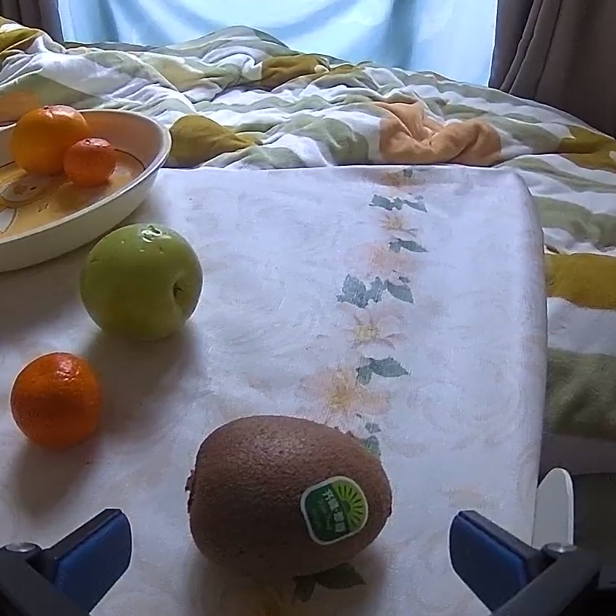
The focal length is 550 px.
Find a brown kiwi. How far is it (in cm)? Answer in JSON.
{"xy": [289, 497], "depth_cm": 14.9}
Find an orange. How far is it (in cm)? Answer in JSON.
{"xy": [58, 391], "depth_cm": 18.5}
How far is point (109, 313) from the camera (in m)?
0.218
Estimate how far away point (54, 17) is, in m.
1.237
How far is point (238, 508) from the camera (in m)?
0.151
